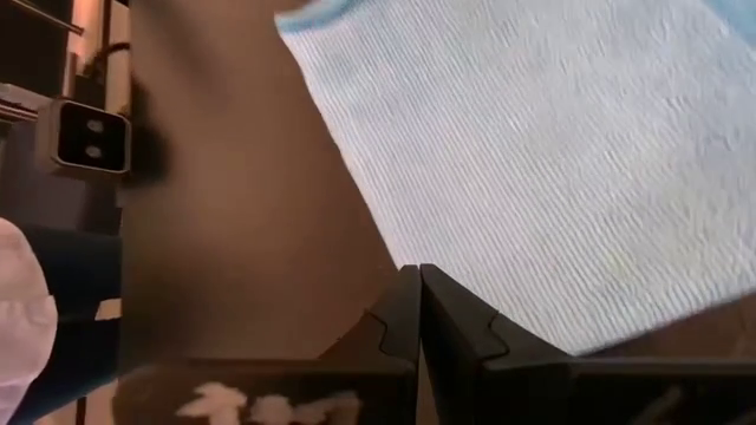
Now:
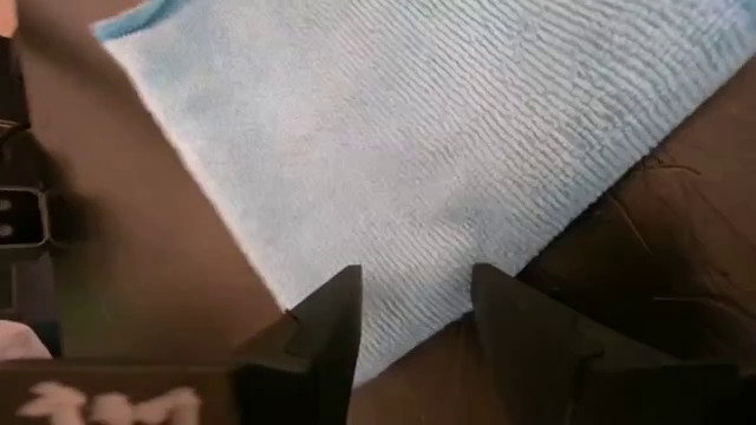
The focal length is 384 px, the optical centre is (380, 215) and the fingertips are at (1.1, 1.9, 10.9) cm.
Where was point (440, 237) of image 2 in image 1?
[579, 291]
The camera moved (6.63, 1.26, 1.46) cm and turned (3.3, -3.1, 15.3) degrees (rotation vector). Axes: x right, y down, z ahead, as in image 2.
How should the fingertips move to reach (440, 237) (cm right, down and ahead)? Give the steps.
Same point in image 1: (579, 291)
Lens distortion: small
Without the rotation = (579, 291) rotated by (-3.3, 3.1, -15.3) degrees = (625, 256)
Parallax in x = 625 - 440 = 185 px
Pixels from centre = 625 - 380 = 245 px
Depth = (focal length * move right - pixels from centre * move ahead) / parallax = (384 * 6.63 - 245 * 1.46) / 185 = (2545.92 - 357.7) / 185 = 2188.22 / 185 = 11.8 cm
Right of the camera = (x - centre x) * depth / focal length = (440 - 380) * 11.8 / 384 = 1.8 cm
Down from the camera = (y - centre y) * depth / focal length = (237 - 215) * 11.8 / 384 = 0.7 cm
From the fingertips = (right, down, depth) - fingertips = (1.8, 0.7, 11.8) - (1.1, 1.9, 10.9) = (0.7, -1.2, 0.9) cm
Between the fingers? maybe
